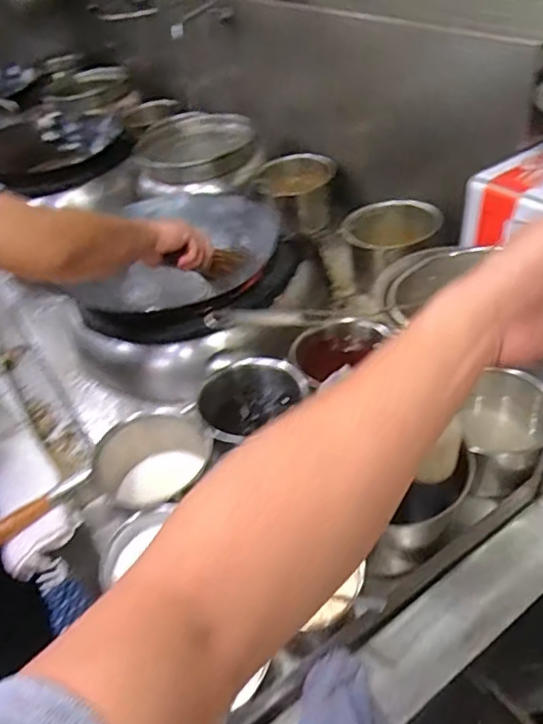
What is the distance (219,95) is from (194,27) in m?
0.183

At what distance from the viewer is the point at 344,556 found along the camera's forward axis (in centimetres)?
28.6

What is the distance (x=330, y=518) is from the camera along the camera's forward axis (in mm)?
274

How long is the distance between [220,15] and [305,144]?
1.372 feet

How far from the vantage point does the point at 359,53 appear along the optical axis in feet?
4.684

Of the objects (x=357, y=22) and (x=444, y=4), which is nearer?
(x=444, y=4)

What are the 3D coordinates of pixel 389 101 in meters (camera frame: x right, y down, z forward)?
(0.307, -0.676, 1.465)

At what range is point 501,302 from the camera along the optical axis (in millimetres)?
319

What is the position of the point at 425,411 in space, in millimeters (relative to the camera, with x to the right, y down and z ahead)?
(84, 27, 310)

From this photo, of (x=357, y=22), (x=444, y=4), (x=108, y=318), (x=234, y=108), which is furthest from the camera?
(x=234, y=108)

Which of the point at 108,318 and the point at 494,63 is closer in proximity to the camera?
the point at 108,318

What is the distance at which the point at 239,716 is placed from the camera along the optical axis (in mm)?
591

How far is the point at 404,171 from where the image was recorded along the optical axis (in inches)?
59.22

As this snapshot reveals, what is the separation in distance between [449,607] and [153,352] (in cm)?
69.0

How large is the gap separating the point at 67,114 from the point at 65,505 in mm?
1501

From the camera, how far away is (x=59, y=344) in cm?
120.5

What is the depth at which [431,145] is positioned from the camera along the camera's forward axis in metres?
1.470

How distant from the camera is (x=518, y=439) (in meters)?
0.765

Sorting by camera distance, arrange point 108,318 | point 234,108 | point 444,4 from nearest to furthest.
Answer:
1. point 108,318
2. point 444,4
3. point 234,108

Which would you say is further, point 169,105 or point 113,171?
point 169,105

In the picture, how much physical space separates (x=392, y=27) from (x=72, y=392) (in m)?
1.161

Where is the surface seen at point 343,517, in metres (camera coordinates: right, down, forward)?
(0.035, 0.076, 0.278)

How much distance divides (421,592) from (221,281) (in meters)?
0.691
